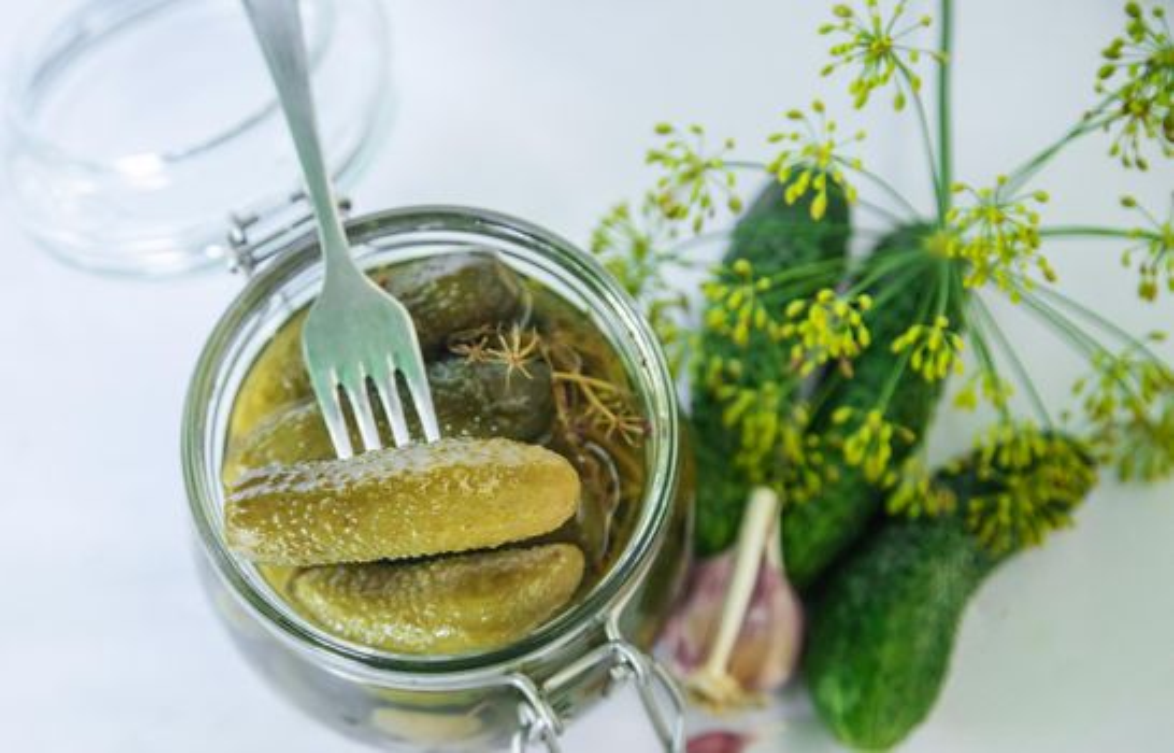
Query: Verify: width of the jar rim located at (545, 633) > 8 in? Write 1 for yes and 0 for no.
Result: 0
Query: How far does the pickled cucumber located at (401, 504) sit from the jar rim located at (545, 633)? Measure in inches.
Result: Roughly 1.6 in.
Query: Looking at this picture, how long is the pickled cucumber located at (401, 504)? Measure in inches.
Result: Roughly 2.7 in.
Query: Does the pickled cucumber located at (401, 504) stretch wider than 0.4 in? Write 1 for yes and 0 for no.
Result: 1
Query: What's the depth of the jar rim located at (545, 633) in this frame? Measure in inches.
Result: Roughly 17.6 in.
Query: Okay, the green cucumber located at (760, 358) versus the pickled cucumber located at (401, 504): which one's closer to the camera?
Result: The pickled cucumber.
